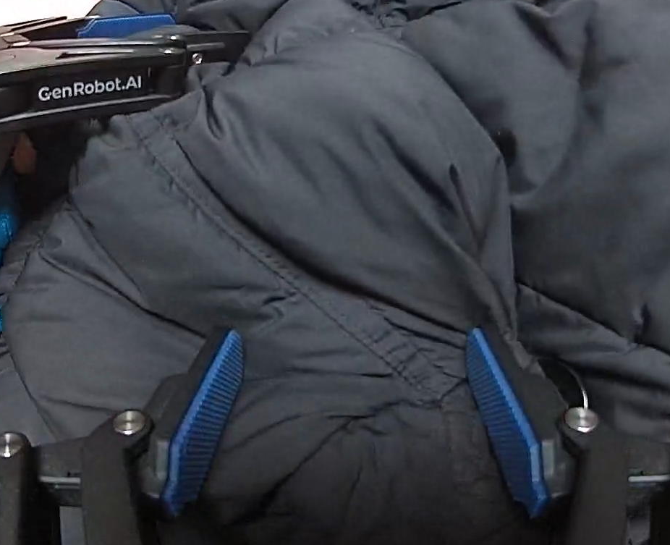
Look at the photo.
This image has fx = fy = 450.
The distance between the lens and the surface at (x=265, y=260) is 0.110m.
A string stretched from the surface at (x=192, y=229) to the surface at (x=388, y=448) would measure 0.072m.
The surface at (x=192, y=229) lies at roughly 0.110m from the camera.
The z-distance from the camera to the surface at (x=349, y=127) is 0.102m.
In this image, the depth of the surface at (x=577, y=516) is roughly 0.052m.
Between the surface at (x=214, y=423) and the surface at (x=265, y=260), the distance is 0.042m.
